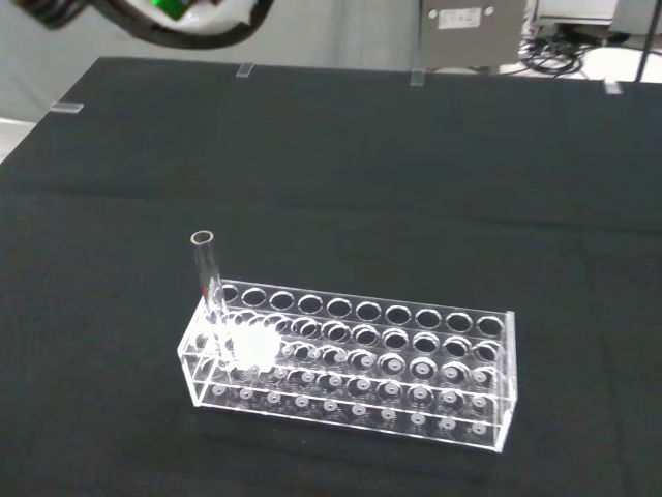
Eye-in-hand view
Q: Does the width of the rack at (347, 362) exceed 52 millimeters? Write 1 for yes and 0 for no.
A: 1
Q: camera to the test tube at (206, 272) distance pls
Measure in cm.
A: 46.8 centimeters.
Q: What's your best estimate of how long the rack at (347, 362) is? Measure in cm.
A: 24.8 centimeters end to end.
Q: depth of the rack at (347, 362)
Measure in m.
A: It's 0.515 meters away.
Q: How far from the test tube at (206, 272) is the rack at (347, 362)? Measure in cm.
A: Close to 13.8 centimeters.
